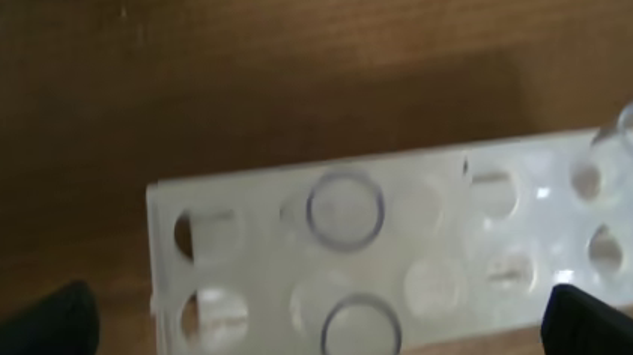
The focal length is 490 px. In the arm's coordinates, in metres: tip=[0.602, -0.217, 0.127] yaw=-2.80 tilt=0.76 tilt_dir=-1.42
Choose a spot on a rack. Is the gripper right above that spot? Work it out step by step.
Rack: pixel (432, 260)
Where the gripper would land: (301, 301)
Error right in the picture ~ 0.038 m
Error up in the picture ~ 0.012 m
Picture right, in the arm's axes = (cos(yaw), sin(yaw)) = (cos(-2.80), sin(-2.80)) = (-0.942, -0.335)
Picture up, in the arm's axes = (-sin(yaw), cos(yaw)) = (0.335, -0.942)
Move = error right * picture right + error up * picture up = 0.038 * (-0.942, -0.335) + 0.012 * (0.335, -0.942) = (-0.032, -0.024) m
Target = tip + move = (0.602, -0.217) + (-0.032, -0.024) = (0.570, -0.241) m
Length of the move = sqrt((-0.032)**2 + (-0.024)**2) = 0.040 m
Lined up (within 0.02 m)? 0.040 >= 0.02, so no
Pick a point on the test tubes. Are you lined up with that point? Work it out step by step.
Test tubes: pixel (346, 208)
Where the gripper would land: (301, 301)
Error right in the picture ~ 0.011 m
Error up in the picture ~ 0.026 m
Picture right, in the arm's axes = (cos(yaw), sin(yaw)) = (cos(-2.80), sin(-2.80)) = (-0.942, -0.335)
Picture up, in the arm's axes = (-sin(yaw), cos(yaw)) = (0.335, -0.942)
Move = error right * picture right + error up * picture up = 0.011 * (-0.942, -0.335) + 0.026 * (0.335, -0.942) = (-0.002, -0.028) m
Target = tip + move = (0.602, -0.217) + (-0.002, -0.028) = (0.600, -0.245) m
Length of the move = sqrt((-0.002)**2 + (-0.028)**2) = 0.028 m
Lined up (within 0.02 m)? 0.028 >= 0.02, so no
